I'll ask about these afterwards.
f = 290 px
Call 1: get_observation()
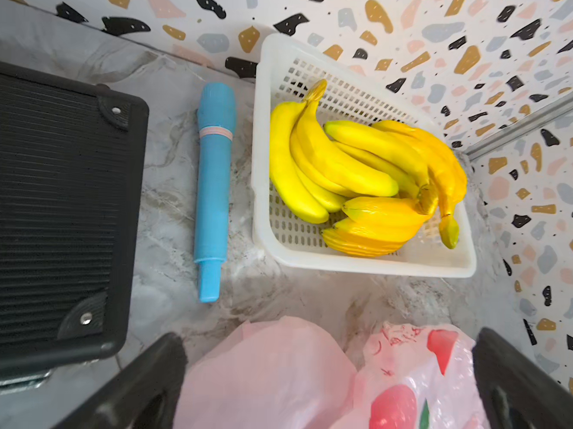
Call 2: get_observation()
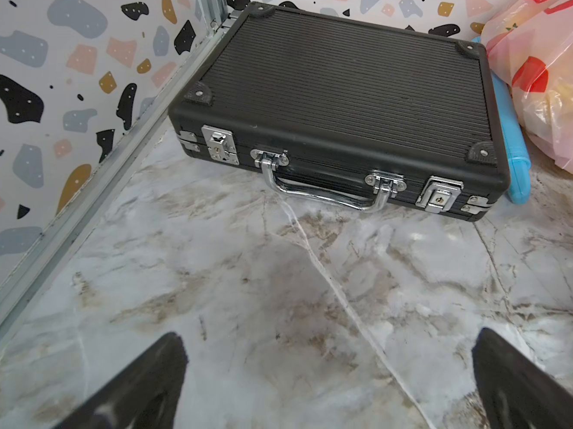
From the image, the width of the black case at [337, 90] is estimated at 28.5 centimeters.
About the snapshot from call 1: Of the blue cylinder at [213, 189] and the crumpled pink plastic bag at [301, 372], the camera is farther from the blue cylinder.
